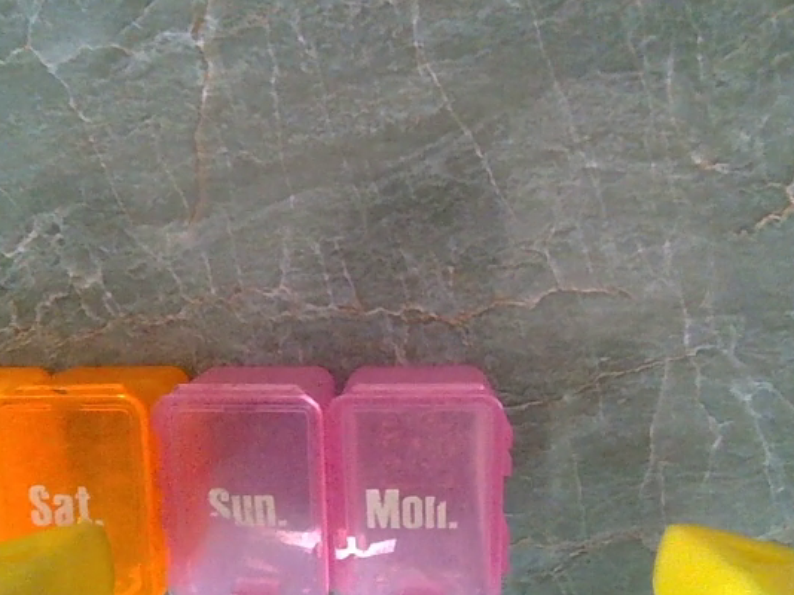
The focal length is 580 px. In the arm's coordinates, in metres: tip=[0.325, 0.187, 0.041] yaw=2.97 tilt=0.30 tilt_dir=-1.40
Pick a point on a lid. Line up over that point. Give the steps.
Lid: pixel (421, 435)
Going straight down, the gripper lands at: (385, 546)
Gap right in the picture ≈ 0.006 m
Gap up in the picture ≈ 0.019 m
Picture right, in the arm's axes = (cos(yaw), sin(yaw)) = (cos(2.97), sin(2.97)) = (-0.985, 0.171)
Picture up, in the arm's axes = (-sin(yaw), cos(yaw)) = (-0.171, -0.985)
Move = gap right · picture right + gap up · picture up = 0.006 · (-0.985, 0.171) + 0.019 · (-0.171, -0.985) = (-0.009, -0.018) m
Goal = tip + move = (0.325, 0.187) + (-0.009, -0.018) = (0.316, 0.169) m
Length of the move = √((-0.009)² + (-0.018)²) = 0.02012 m
Lined up already (within 0.02 m)? 0.02012 ≥ 0.02, so no
